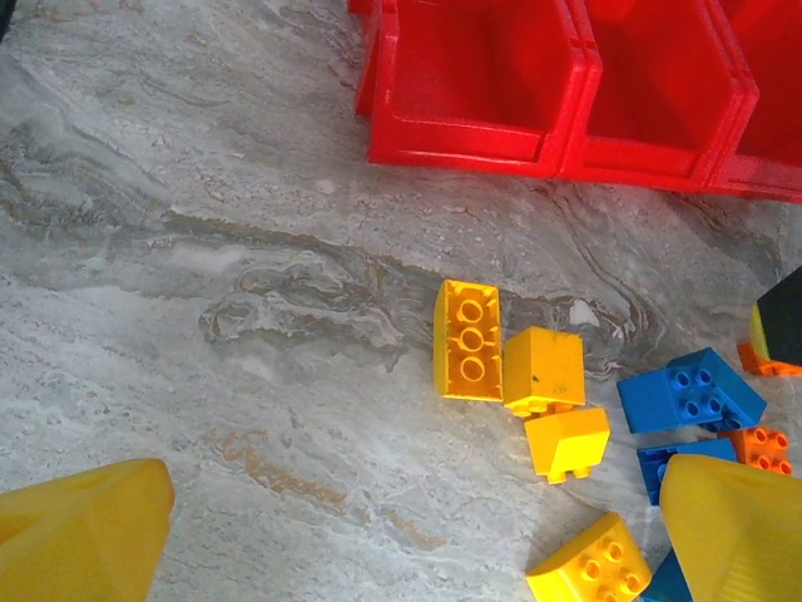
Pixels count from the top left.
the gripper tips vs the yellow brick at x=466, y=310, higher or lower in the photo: lower
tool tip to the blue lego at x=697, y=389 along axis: 6 inches
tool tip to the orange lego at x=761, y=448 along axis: 6 inches
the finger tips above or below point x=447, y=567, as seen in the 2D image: above
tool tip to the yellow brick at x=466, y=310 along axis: 7 inches
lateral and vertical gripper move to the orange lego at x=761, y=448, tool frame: right: 8 inches, down: 5 inches
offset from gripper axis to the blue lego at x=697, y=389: right: 6 inches, down: 4 inches
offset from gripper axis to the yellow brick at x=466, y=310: right: 1 inch / down: 2 inches
